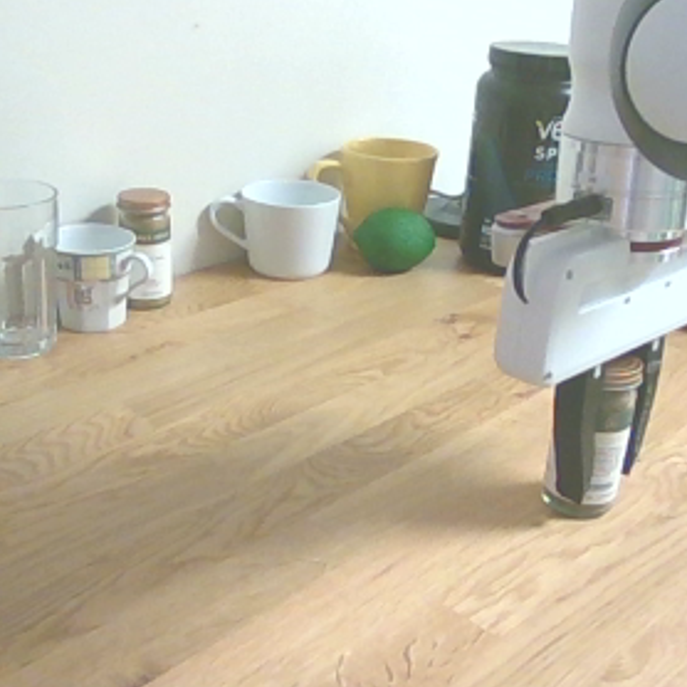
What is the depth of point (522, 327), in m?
0.521
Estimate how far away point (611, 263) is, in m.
0.535
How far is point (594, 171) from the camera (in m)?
0.527
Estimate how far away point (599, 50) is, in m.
0.507
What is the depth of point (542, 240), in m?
0.511
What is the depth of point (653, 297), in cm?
57.5
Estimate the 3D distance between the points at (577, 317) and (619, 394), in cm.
12.4
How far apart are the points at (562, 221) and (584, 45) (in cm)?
9.4
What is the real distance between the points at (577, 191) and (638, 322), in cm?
9.1
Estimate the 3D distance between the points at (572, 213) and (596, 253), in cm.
2.5
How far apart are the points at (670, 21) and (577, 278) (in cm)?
15.8
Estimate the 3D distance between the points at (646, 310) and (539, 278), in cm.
10.2
